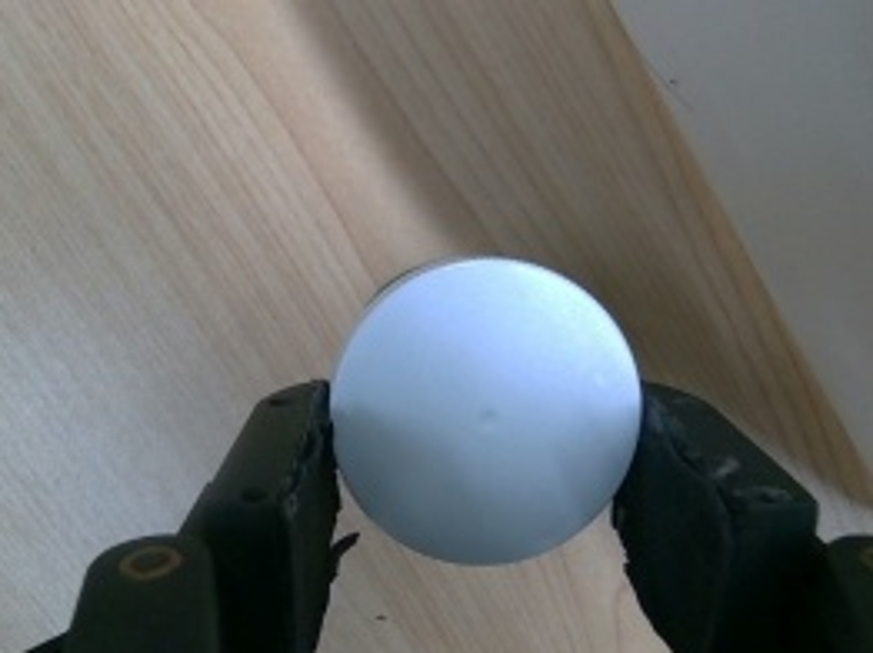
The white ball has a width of 3.8 cm.
